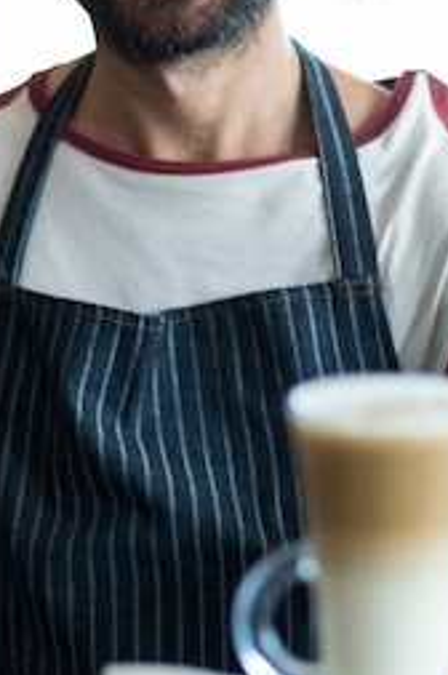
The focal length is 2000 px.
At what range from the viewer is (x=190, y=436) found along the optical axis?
137cm

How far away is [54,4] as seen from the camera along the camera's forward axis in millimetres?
3592

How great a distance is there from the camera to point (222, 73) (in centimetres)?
141

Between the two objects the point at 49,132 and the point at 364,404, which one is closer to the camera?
the point at 364,404

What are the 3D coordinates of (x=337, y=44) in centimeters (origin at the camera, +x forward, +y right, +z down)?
(393, 22, -57)

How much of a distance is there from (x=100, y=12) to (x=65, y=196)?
0.51 ft

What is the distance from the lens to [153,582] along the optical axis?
4.50 feet

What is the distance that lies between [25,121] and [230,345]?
276 millimetres

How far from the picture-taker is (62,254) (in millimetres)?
1455

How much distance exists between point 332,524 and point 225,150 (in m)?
0.69

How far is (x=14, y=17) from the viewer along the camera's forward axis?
3618 mm

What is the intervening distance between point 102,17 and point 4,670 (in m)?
0.48

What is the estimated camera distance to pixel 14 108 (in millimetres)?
1548

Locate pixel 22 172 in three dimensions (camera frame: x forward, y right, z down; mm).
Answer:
(1485, -150, -123)

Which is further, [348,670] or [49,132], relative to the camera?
[49,132]

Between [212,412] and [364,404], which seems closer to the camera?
[364,404]

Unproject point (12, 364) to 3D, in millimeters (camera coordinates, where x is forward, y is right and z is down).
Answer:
(1448, -154, 19)

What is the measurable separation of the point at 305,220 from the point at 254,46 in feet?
0.42

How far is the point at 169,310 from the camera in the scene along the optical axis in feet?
4.61

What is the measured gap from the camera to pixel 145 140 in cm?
146

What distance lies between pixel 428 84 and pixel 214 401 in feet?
0.94
